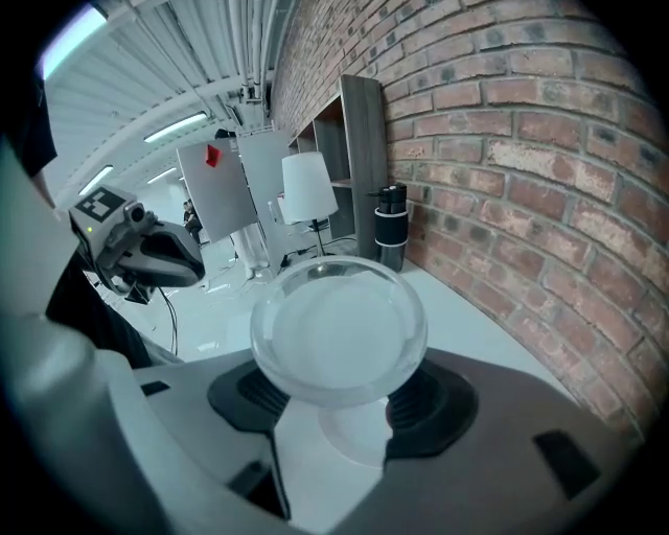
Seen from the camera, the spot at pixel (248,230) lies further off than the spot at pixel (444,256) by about 1313mm.
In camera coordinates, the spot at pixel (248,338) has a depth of 341mm.
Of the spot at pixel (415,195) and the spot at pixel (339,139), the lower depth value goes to the spot at pixel (415,195).
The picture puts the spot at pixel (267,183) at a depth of 1299mm.
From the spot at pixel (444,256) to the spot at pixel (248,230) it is 1931mm.
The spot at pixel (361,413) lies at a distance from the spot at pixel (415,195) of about 516mm.
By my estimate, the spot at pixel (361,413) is 202mm from the camera.
